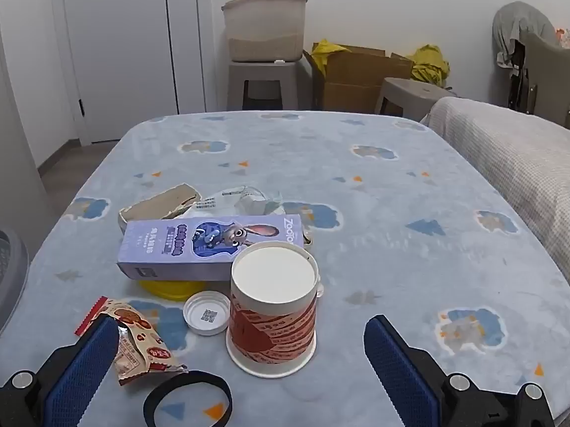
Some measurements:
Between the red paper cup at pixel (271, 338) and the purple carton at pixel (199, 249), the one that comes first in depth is the red paper cup.
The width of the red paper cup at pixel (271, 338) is 0.052 metres.
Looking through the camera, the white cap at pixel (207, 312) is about 0.251 metres away.
